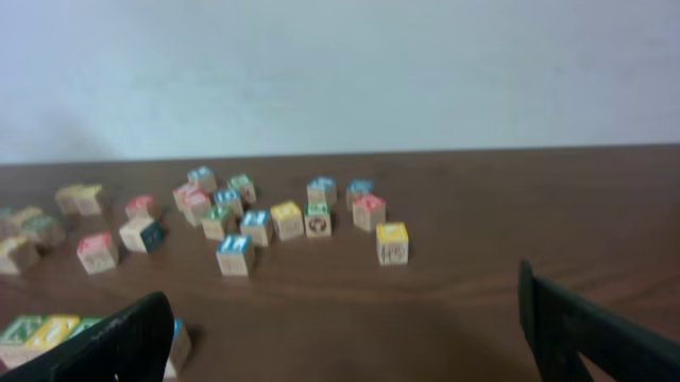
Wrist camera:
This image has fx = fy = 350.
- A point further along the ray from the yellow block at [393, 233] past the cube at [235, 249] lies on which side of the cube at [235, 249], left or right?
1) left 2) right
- 1)
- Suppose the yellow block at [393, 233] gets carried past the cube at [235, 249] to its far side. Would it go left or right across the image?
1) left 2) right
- 1)
